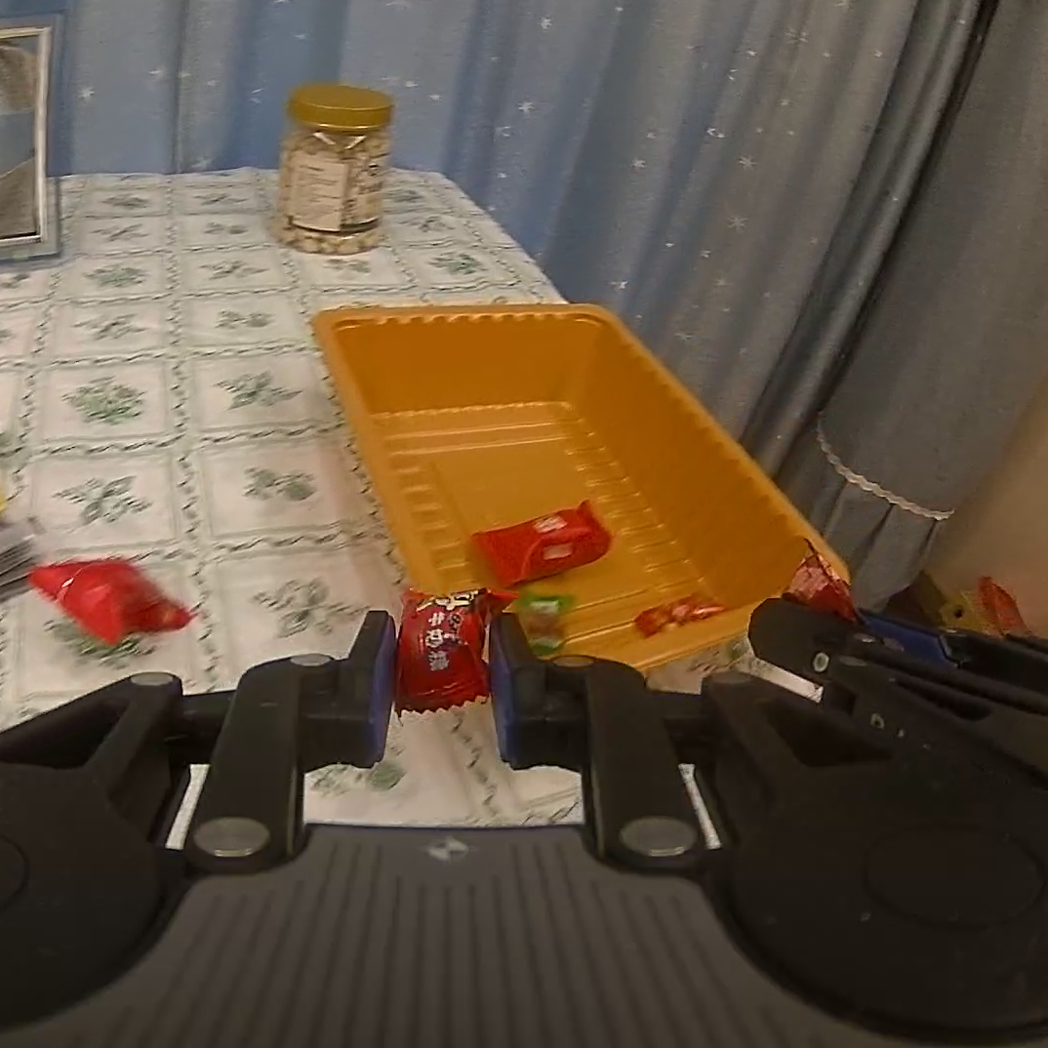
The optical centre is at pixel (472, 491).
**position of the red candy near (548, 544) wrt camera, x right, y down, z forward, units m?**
(0.053, 0.047, 0.367)

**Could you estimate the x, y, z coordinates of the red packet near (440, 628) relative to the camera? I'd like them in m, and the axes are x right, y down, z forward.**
(-0.001, 0.037, 0.148)

